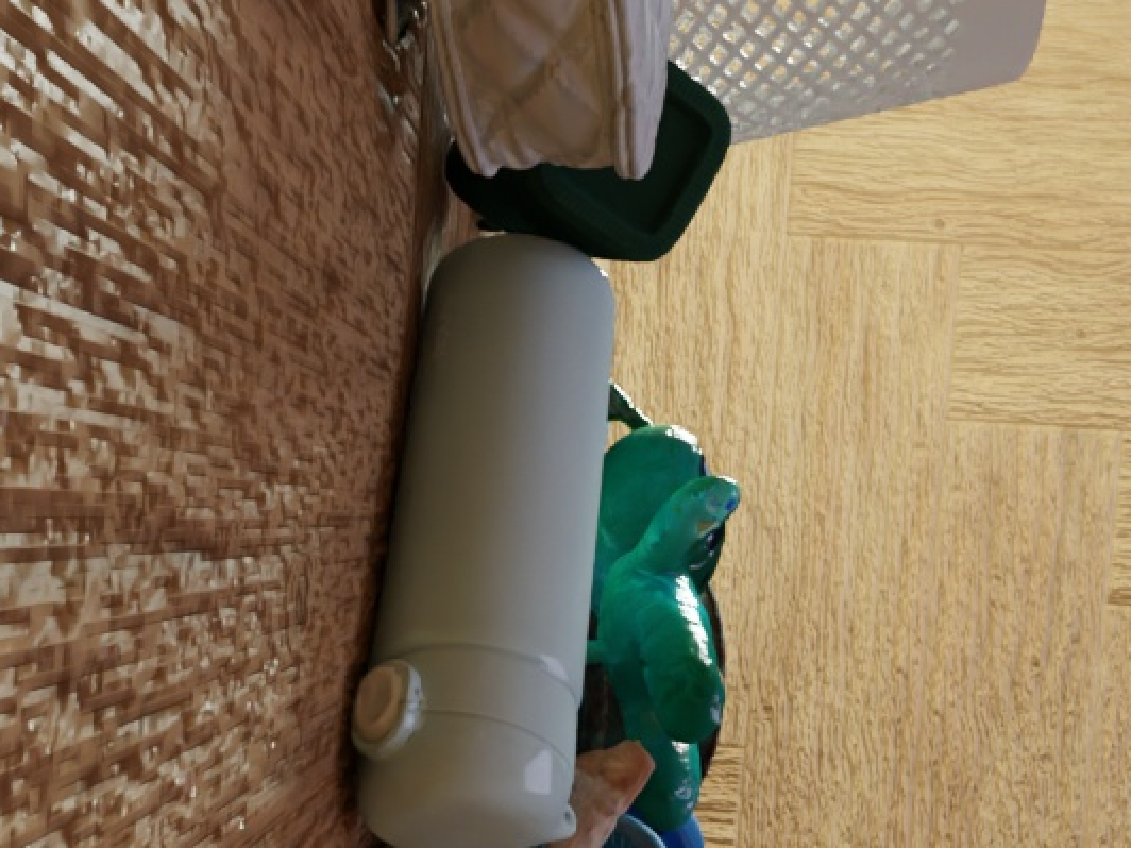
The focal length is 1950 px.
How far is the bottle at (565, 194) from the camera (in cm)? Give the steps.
Opposite edges: (476, 221), (732, 131)
True size ≈ 9.4 cm
Apparent size = √((732 - 476)² + (221 - 131)²) = 271 px
Distance from the camera = focal length · true size / apparent size = 1950 · 9.4 / 271 = 67.6 cm
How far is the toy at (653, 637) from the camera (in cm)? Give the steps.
Opposite edges: (672, 424), (647, 824)
True size ≈ 14.7 cm
Apparent size = √((672 - 647)² + (824 - 424)²) = 401 px
Distance from the camera = focal length · true size / apparent size = 1950 · 14.7 / 401 = 71.5 cm
